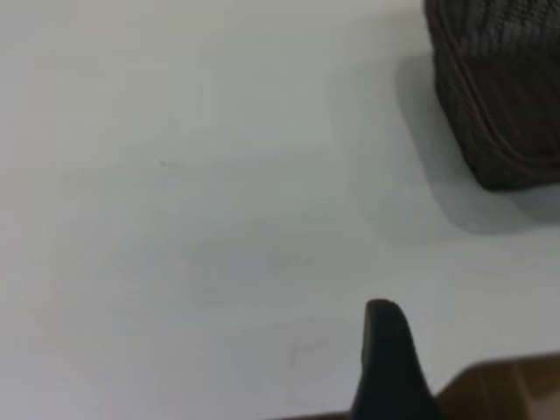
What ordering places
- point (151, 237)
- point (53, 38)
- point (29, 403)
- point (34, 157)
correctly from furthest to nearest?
point (53, 38)
point (34, 157)
point (151, 237)
point (29, 403)

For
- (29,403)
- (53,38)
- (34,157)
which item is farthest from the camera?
(53,38)

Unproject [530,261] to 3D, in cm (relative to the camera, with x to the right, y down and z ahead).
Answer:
(20.2, 3.7, 44.6)

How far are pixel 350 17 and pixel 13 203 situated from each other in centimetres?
38.2

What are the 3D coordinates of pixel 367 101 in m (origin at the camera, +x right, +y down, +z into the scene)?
(0.080, -0.112, 0.525)

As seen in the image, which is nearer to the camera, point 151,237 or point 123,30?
point 151,237

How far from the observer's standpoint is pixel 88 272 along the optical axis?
0.451 meters

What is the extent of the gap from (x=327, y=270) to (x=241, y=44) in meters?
0.266

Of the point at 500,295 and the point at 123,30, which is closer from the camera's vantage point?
the point at 500,295

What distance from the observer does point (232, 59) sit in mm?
552

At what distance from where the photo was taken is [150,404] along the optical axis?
0.401 meters

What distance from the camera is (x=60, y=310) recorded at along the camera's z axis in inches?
17.18

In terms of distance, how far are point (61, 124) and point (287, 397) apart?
1.094 ft

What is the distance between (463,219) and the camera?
46.5cm

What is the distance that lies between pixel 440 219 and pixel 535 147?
109 millimetres

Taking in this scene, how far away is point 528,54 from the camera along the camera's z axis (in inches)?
20.60

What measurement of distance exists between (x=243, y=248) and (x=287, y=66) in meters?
0.206

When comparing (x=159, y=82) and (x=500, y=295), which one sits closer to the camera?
(x=500, y=295)

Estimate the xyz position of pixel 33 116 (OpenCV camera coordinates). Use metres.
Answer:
(-0.244, -0.097, 0.525)

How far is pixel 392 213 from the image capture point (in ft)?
1.539

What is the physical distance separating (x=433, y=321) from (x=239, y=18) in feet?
1.219

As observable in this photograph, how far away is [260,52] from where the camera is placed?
0.556m

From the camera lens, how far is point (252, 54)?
1.821ft
